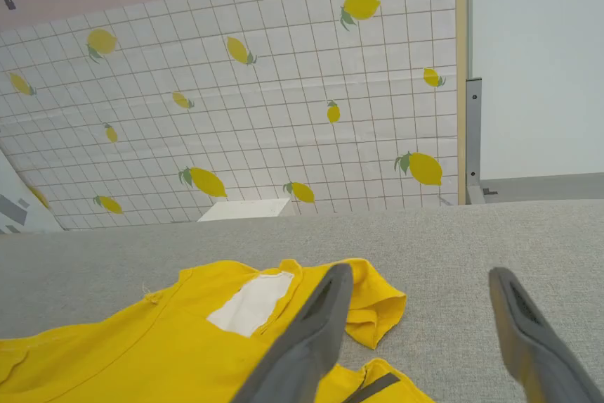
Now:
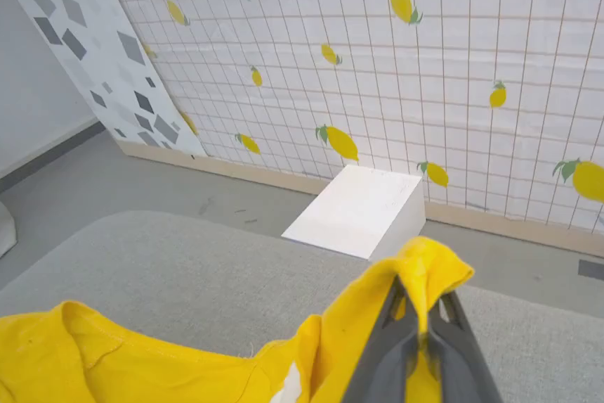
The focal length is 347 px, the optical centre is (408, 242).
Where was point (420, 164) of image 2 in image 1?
[285, 186]
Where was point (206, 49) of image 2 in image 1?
[55, 114]
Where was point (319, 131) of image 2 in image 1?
[182, 174]
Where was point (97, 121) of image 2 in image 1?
out of view
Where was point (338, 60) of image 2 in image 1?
[190, 104]
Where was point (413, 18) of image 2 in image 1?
[249, 60]
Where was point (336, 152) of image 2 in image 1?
[203, 193]
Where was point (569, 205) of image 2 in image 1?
[415, 193]
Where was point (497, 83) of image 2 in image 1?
[329, 102]
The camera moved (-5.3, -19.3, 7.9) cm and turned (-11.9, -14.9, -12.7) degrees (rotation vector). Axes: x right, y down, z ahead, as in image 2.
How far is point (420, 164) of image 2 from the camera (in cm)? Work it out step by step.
Match in image 1: (285, 186)
Lens distortion: small
With the camera's turn undone = (285, 186) rotated by (11.9, 14.9, 12.7) degrees = (398, 97)
Shift in y = 97 − 164 = -67 px
Pixels from centre = 97 − 242 = -145 px
Depth = (focal length × move down − pixels from centre × move ahead) ÷ shift = (347 × (-19.3) − (-145) × 7.9) ÷ (-67) = (-6697.1 − (-1145.5)) ÷ (-67) = -5551.6 ÷ (-67) = 82.9 cm
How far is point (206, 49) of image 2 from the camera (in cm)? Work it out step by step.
Match in image 1: (55, 114)
Lens distortion: too large to triangulate
Depth ≈ 83.2 cm
